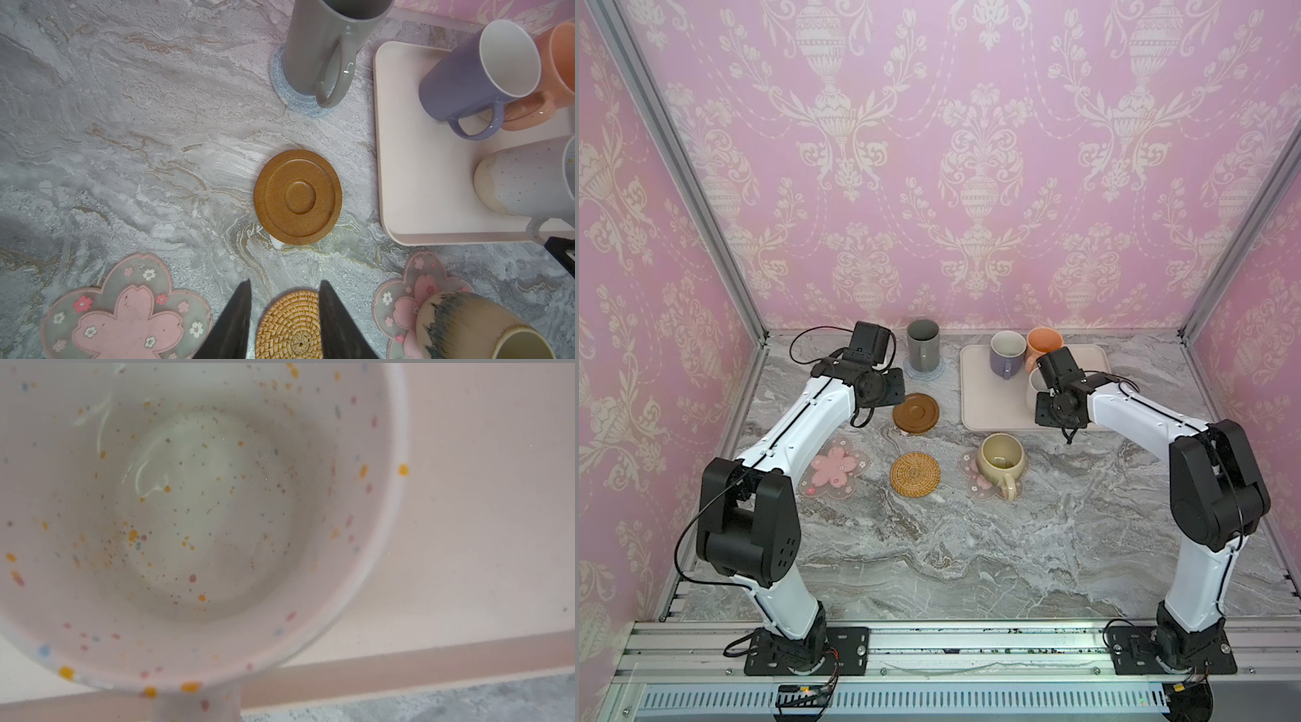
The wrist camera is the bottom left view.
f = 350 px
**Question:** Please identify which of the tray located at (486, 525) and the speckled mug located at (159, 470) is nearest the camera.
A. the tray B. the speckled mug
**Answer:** B

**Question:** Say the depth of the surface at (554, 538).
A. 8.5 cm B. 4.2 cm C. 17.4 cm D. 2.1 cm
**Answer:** C

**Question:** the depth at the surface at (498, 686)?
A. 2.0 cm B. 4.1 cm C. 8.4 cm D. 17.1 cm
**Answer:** D

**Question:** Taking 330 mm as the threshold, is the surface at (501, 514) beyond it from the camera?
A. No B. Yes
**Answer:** A

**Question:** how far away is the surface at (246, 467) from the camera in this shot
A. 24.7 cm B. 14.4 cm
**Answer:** B

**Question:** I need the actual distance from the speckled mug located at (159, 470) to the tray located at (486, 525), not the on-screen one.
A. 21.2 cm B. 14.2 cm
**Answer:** B

